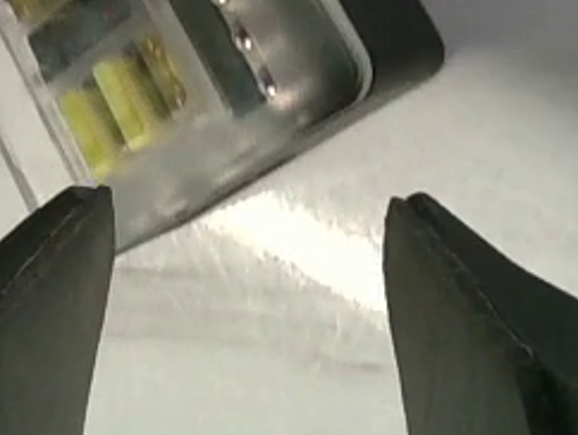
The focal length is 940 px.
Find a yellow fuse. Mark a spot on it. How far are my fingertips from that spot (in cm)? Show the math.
Where the fingertips would meet: pixel (228, 211), depth: about 14.9 cm
Yellow fuse: pixel (84, 113), depth: about 19.1 cm
Forward = object depth - fingertip depth = 19.1 - 14.9 = 4.2 cm
Right of the fingertips: about -3.1 cm
Down from the fingertips: about -1.5 cm
Straight-line distance = sqrt(forward^2 + right^2 + down^2) = sqrt(4.2^2 + (-3.1)^2 + (-1.5)^2) = 5.4 cm
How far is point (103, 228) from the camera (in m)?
0.14
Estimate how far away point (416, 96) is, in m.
0.19
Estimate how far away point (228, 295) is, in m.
0.23
